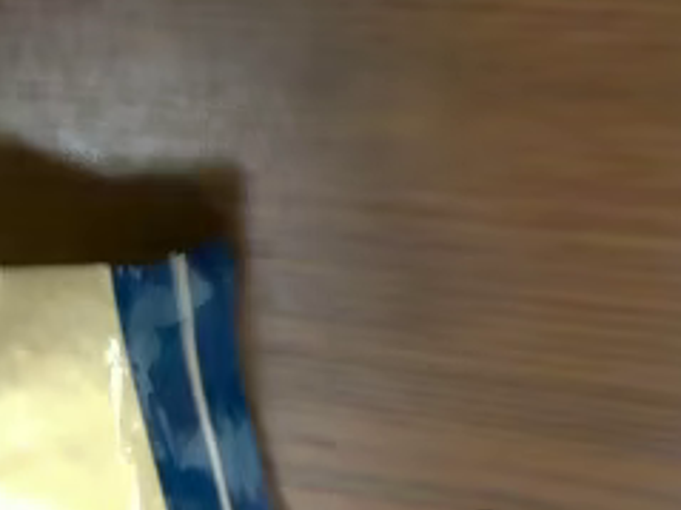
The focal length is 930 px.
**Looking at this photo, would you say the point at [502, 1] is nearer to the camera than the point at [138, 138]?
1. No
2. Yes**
2. Yes

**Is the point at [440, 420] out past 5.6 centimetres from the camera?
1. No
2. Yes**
2. Yes

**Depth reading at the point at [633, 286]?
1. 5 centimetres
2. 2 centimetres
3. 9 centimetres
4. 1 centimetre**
3. 9 centimetres

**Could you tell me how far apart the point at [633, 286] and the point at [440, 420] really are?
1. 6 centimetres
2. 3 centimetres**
2. 3 centimetres

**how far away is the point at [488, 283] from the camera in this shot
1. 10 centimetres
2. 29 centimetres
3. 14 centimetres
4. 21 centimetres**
1. 10 centimetres

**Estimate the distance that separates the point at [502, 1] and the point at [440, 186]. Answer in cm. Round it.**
2 centimetres

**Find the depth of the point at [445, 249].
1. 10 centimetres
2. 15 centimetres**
1. 10 centimetres

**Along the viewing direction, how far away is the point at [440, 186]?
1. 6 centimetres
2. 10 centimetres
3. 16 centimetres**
2. 10 centimetres

